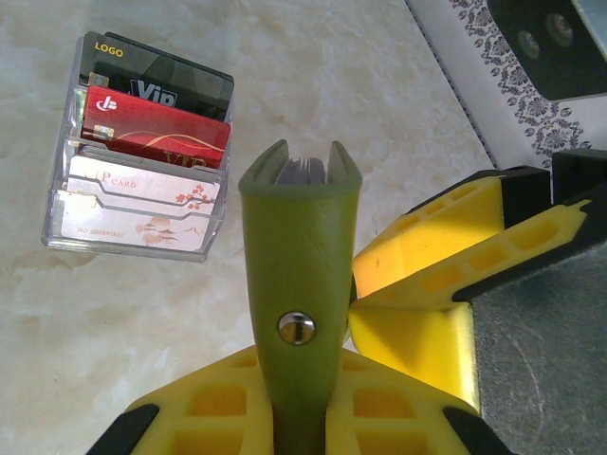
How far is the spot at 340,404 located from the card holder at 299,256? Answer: About 2.9 cm, straight-line.
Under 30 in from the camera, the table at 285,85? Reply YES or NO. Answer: YES.
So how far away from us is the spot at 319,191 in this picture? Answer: Approximately 5.3 cm.
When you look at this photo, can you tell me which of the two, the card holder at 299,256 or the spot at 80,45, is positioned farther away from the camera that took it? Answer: The spot at 80,45 is further away.
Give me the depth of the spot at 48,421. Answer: 20.4 cm, roughly.
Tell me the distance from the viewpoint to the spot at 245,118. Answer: That's 35.7 cm.
